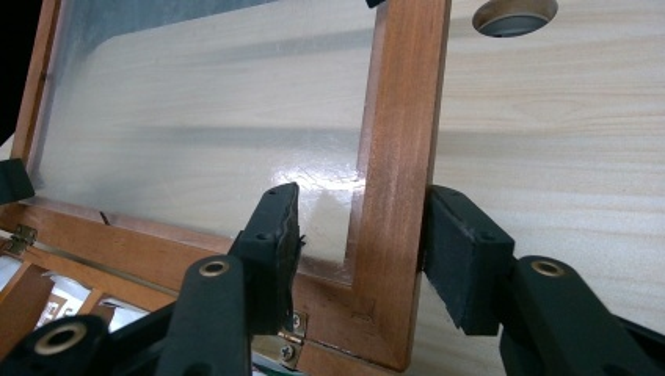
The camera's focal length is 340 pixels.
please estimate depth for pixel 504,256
roughly 7.1 cm

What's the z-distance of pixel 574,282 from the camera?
roughly 6.4 cm

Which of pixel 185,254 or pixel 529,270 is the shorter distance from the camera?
pixel 529,270

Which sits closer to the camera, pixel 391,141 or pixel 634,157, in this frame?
pixel 391,141

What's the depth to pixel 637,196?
roughly 13.9 cm

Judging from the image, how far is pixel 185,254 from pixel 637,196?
roughly 18.2 cm

